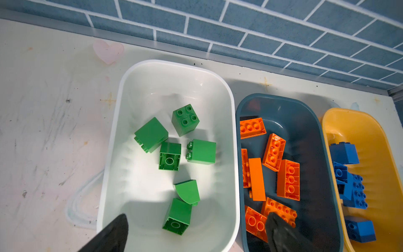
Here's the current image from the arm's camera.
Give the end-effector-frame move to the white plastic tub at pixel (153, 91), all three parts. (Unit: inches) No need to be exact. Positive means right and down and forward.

[-3, -2, 8]

